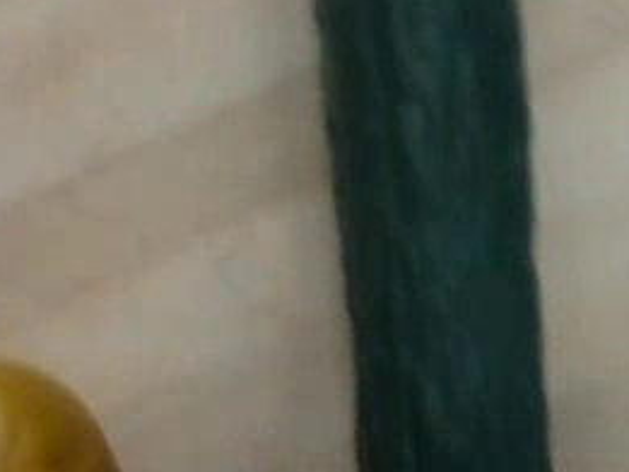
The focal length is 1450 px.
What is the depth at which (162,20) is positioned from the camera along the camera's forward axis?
304 mm

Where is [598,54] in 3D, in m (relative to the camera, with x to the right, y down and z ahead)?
(0.056, -0.036, 0.287)

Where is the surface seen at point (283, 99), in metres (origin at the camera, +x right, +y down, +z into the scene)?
(-0.006, -0.028, 0.295)

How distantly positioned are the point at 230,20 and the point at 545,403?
0.105 metres

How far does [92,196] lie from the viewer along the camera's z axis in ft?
0.977

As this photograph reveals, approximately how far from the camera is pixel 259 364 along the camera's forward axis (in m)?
0.285

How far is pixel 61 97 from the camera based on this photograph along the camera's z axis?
0.304 meters

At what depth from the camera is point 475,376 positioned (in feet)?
0.806

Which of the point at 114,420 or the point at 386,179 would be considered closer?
the point at 386,179

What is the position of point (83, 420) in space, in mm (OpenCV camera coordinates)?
(-41, 33, 266)

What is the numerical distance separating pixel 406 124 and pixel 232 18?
0.065 metres

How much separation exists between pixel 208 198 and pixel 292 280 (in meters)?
0.024

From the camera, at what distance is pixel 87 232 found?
296mm

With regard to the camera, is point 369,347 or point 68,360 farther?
point 68,360

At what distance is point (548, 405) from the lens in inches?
10.77

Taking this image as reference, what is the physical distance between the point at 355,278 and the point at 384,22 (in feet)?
0.149

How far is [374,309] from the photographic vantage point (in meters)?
0.252

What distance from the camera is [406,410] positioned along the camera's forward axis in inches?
9.67

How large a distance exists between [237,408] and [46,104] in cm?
7.5

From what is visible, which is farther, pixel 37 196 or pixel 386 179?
pixel 37 196

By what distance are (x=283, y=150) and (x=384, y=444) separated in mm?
72
